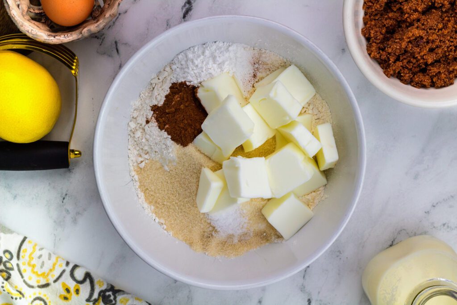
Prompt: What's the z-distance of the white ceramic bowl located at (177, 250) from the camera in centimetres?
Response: 50.2

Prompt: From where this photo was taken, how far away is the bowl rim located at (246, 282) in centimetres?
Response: 47.9

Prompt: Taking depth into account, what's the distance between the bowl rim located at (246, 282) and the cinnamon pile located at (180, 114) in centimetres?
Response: 15.6

